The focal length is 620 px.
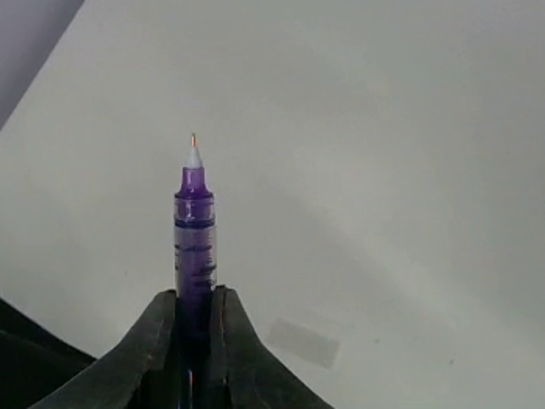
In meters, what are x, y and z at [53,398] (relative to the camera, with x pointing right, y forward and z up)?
(-0.030, 0.083, -0.027)

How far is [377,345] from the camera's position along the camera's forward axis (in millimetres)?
315

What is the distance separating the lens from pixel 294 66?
41.0 cm

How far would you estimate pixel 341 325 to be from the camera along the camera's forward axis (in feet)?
1.080

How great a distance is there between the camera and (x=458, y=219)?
1.035ft

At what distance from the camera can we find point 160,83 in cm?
48.0

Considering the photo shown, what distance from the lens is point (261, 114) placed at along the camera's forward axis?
0.411m

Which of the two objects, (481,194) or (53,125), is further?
(53,125)

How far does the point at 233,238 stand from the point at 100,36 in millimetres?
268

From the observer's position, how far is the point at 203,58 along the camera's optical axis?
18.17 inches

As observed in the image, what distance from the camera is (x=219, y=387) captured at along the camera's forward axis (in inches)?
3.46

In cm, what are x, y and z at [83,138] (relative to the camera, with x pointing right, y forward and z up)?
(-16.0, 51.2, 5.6)

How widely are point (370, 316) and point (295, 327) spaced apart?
0.044 metres

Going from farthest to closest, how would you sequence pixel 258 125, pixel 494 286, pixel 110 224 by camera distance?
pixel 110 224
pixel 258 125
pixel 494 286

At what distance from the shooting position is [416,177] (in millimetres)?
336

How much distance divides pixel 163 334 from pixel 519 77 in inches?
10.74

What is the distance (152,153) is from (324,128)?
0.144m

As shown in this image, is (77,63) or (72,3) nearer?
(77,63)

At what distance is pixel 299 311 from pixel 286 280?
2.1cm

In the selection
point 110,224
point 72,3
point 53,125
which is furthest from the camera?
point 72,3

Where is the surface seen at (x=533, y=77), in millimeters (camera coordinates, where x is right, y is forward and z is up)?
(129, 320, 63)

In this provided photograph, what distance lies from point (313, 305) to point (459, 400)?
9.1 cm
